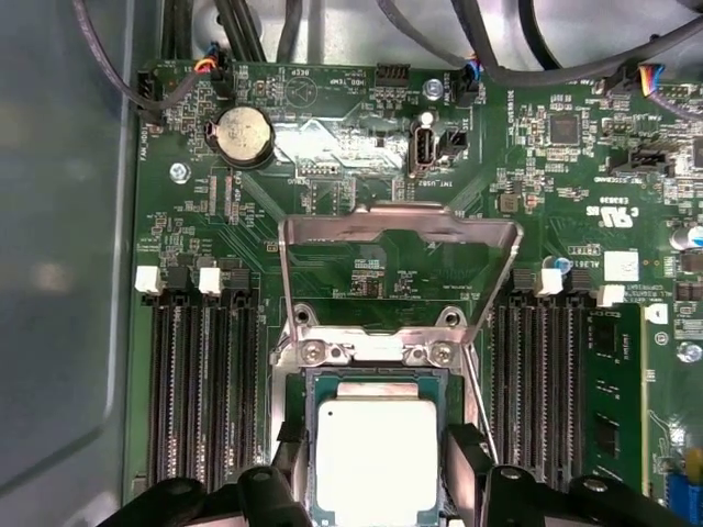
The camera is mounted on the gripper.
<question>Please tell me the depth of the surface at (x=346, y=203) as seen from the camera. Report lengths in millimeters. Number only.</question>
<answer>163</answer>
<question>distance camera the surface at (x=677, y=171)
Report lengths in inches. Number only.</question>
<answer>6.7</answer>
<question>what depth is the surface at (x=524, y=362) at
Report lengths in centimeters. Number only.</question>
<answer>16.0</answer>
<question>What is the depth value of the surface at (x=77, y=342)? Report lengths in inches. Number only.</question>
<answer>5.1</answer>
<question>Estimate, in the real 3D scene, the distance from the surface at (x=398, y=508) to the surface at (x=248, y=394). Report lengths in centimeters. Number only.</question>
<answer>6.6</answer>
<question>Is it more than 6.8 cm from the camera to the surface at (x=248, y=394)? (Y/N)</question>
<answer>Y.</answer>
